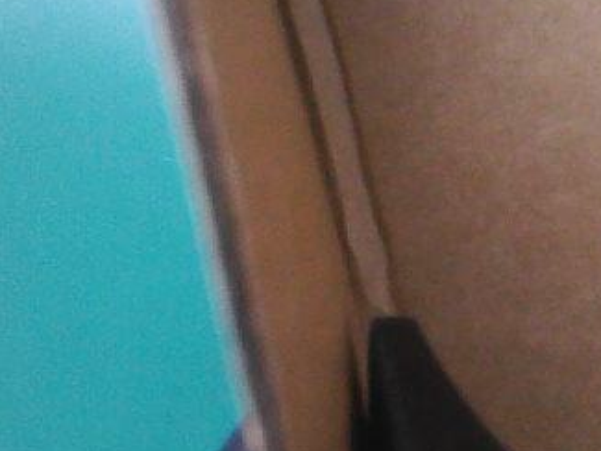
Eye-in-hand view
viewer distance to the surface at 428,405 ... 9 centimeters
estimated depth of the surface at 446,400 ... 10 centimeters
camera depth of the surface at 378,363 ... 10 centimeters
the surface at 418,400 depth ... 10 centimeters
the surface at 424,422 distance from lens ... 9 centimeters
